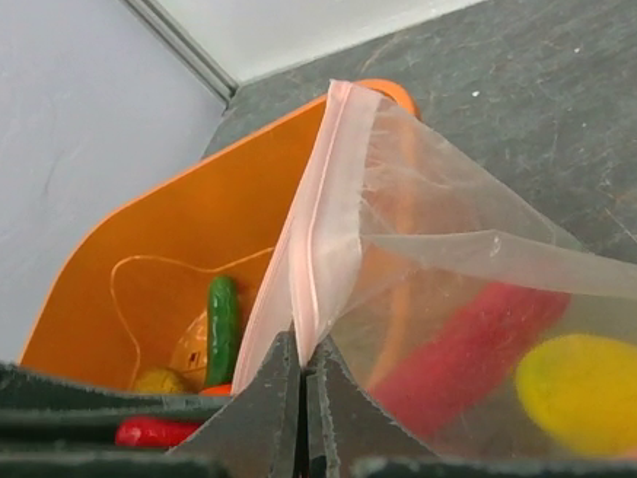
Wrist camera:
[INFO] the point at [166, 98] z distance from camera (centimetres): 99.4
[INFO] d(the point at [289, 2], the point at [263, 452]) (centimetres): 86.2
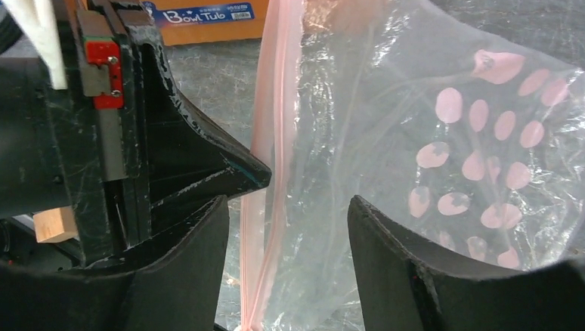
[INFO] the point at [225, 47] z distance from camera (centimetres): 39.4
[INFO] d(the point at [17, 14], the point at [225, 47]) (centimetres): 33.6
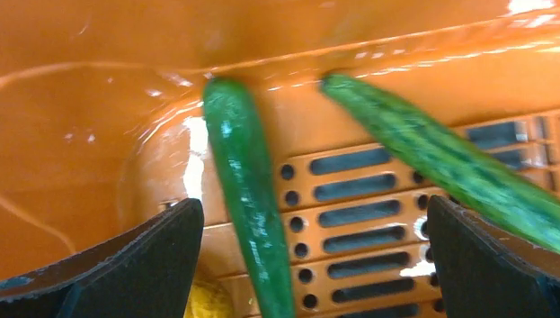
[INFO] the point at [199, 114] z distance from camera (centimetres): 23.5
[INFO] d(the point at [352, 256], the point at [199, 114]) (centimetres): 12.4
